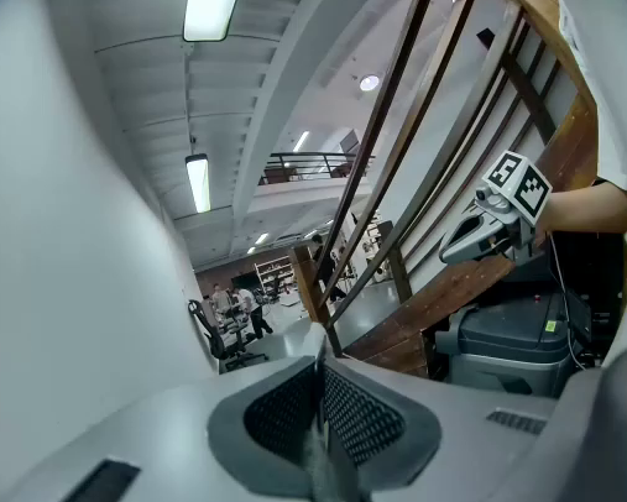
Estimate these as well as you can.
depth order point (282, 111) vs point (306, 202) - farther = Point (306, 202)
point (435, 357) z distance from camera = 0.95m
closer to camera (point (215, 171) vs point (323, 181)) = Point (215, 171)
